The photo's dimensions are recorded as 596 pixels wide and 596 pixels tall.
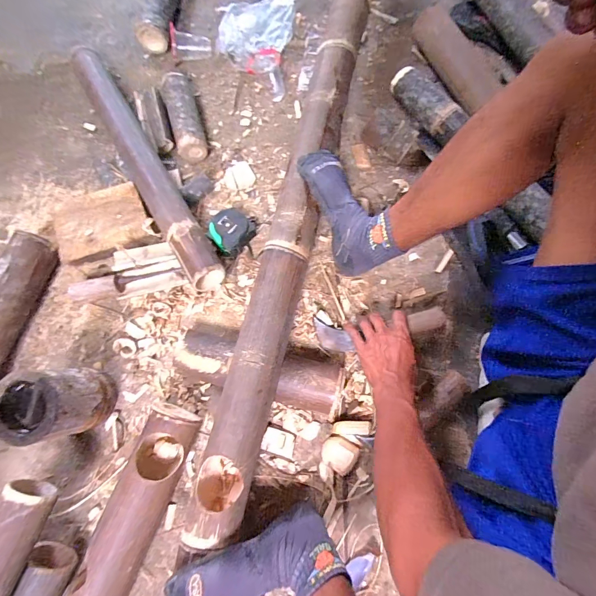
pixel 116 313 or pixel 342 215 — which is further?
pixel 116 313

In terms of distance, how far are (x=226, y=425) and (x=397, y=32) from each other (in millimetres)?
928

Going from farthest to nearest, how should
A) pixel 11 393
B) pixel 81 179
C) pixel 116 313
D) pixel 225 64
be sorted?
pixel 225 64 > pixel 81 179 > pixel 116 313 > pixel 11 393

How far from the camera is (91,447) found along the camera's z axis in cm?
58.2

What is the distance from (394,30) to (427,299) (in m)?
0.657

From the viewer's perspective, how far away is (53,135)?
0.743 m

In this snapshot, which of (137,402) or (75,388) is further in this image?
(137,402)

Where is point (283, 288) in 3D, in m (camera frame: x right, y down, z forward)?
(-0.022, -0.015, 0.542)

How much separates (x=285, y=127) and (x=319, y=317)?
0.424 m

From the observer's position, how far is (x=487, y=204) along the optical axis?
0.418 m

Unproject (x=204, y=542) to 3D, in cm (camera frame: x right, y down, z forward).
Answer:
(-12.2, 32.0, 45.3)

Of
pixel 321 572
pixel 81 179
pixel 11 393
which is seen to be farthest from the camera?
pixel 81 179

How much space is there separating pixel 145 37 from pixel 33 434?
0.816 meters

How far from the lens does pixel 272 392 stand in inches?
20.12

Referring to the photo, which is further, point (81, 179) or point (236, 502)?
point (81, 179)

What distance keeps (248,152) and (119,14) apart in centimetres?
51.8

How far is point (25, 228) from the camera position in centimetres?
68.4

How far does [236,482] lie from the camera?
0.527 metres

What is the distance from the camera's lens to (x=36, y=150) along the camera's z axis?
0.729 metres

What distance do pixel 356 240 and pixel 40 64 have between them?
861 mm

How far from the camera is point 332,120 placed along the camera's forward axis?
0.608m

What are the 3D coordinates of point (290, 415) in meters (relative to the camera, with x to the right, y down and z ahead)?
(-0.013, 0.200, 0.587)

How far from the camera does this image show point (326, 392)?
54.7cm
